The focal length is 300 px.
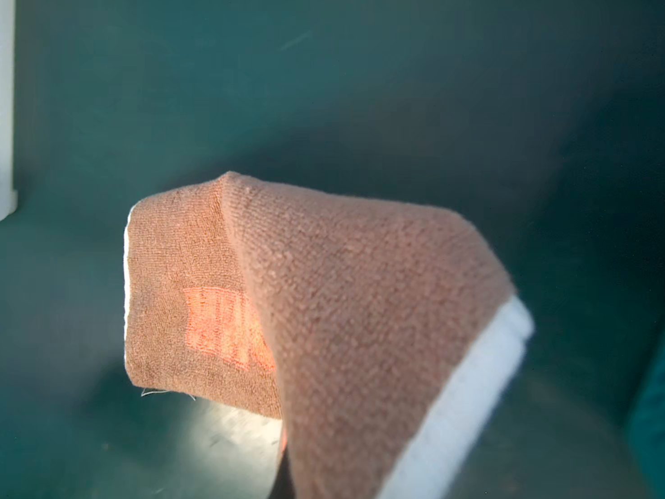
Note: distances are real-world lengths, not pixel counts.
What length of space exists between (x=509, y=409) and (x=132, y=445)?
10.47 inches

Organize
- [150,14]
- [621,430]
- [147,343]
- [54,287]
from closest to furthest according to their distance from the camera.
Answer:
[621,430] → [147,343] → [150,14] → [54,287]

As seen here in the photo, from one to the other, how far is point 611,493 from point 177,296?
0.801ft

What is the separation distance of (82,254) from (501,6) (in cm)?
34.7

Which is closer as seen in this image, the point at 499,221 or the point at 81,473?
the point at 499,221

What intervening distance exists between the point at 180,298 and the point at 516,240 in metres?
0.193

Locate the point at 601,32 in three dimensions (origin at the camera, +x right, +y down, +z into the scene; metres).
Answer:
(0.138, -0.105, 0.162)

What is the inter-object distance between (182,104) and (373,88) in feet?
0.483

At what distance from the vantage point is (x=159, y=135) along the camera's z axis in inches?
9.07

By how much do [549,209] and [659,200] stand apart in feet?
0.147

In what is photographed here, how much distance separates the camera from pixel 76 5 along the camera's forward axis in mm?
254

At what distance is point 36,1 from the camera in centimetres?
26.7

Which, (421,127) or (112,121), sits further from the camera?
(112,121)

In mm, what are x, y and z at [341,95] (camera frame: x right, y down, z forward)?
(5, -94, 195)

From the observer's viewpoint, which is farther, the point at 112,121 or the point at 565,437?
the point at 112,121

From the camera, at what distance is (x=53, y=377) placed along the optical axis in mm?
256

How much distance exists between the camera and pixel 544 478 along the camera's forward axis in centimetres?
16.9

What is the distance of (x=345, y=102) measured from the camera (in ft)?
0.637

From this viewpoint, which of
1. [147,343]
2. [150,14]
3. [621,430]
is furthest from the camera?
[150,14]

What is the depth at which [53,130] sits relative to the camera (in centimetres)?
26.0

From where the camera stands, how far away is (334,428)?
6.9 cm

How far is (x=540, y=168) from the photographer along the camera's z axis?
0.554 feet

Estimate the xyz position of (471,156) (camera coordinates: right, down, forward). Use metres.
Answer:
(0.078, -0.050, 0.177)
